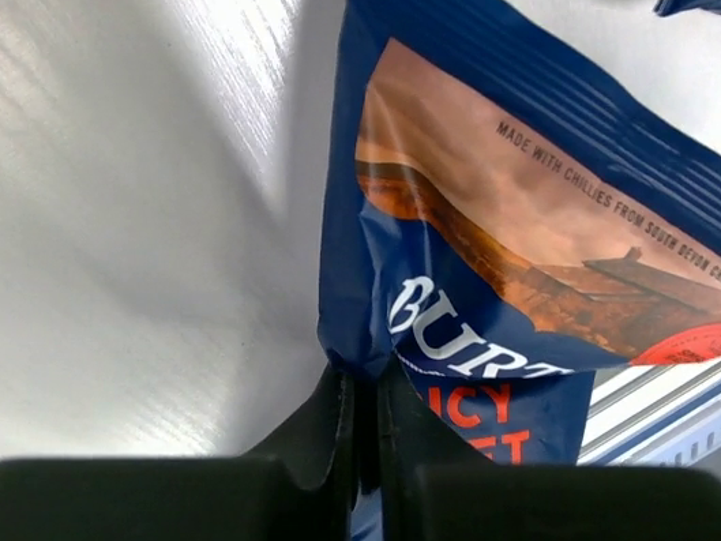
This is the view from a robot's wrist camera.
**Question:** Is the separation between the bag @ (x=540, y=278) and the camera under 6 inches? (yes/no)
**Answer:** Yes

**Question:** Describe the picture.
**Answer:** A dark gripper holds a crinkled navy Burts packet with an orange-brown landscape picture on it, above a shiny grey surface.

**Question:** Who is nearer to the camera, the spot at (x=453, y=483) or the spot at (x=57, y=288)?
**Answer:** spot at (x=453, y=483)

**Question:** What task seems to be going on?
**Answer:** Picking up a snack packet

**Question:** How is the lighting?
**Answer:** It is bright, with glare and streaky reflections on the grey surface.

